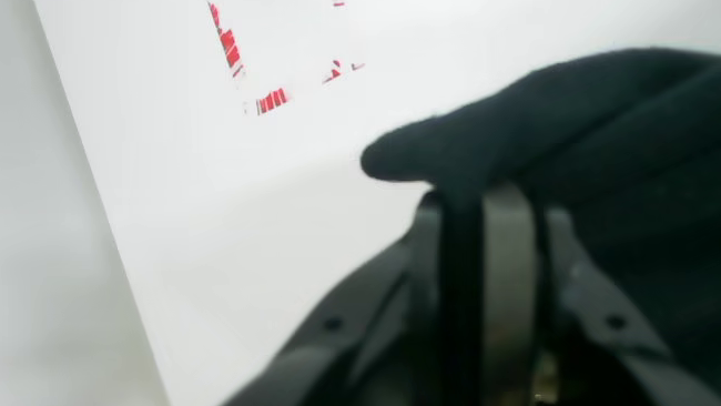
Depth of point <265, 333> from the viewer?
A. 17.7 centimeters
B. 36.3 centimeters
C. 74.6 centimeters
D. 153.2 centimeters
B. 36.3 centimeters
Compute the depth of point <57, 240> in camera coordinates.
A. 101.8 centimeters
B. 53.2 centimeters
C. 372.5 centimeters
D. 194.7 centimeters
B. 53.2 centimeters
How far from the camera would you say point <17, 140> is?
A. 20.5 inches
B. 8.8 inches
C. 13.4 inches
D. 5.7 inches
A. 20.5 inches
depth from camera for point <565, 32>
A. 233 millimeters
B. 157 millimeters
A. 233 millimeters
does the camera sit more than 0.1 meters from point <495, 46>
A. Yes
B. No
A. Yes
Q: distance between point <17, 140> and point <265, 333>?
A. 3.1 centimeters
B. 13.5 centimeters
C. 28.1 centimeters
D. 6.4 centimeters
C. 28.1 centimeters
